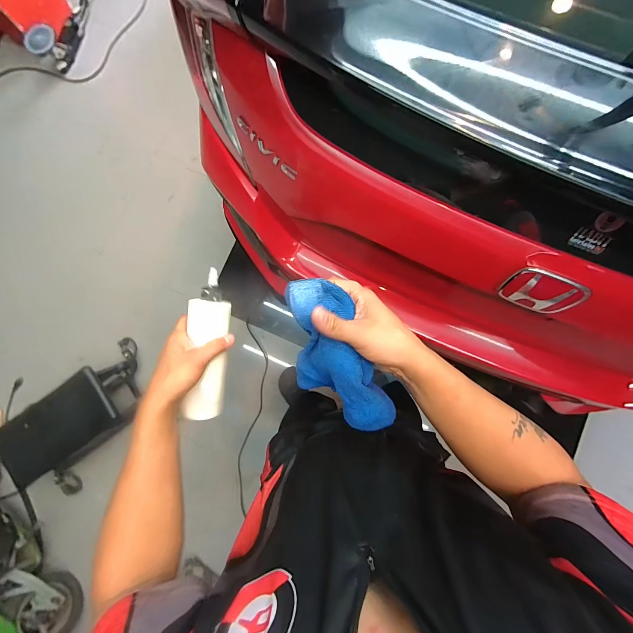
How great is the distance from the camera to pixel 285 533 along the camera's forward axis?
0.29 m

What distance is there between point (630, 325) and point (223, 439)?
4.469ft

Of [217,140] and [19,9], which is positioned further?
[19,9]

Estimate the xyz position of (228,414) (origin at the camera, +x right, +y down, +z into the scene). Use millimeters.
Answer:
(-392, 436, 1301)

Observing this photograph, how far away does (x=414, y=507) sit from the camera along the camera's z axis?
0.30 metres

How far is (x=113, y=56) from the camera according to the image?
154.4 cm

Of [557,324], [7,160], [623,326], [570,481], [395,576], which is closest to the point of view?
[395,576]

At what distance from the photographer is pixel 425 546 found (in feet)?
0.78

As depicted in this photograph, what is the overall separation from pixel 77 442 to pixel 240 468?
627 mm

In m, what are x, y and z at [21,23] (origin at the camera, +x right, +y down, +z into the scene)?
(-1.410, -1.398, 1.400)

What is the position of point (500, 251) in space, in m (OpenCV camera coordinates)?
(0.275, -0.098, 0.439)

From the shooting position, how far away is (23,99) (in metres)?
1.60

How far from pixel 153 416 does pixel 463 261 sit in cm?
50.6

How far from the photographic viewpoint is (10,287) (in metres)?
1.52

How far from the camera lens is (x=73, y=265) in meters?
1.60

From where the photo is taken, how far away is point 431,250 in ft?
1.63

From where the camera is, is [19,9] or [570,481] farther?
[19,9]

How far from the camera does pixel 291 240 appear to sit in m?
0.75

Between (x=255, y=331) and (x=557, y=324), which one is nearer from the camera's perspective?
(x=557, y=324)

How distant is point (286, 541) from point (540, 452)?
273 mm

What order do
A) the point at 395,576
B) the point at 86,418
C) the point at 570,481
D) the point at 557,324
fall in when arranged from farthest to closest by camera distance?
the point at 86,418 > the point at 557,324 > the point at 570,481 > the point at 395,576

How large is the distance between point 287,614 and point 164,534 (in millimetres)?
211

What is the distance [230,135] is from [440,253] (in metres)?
0.49
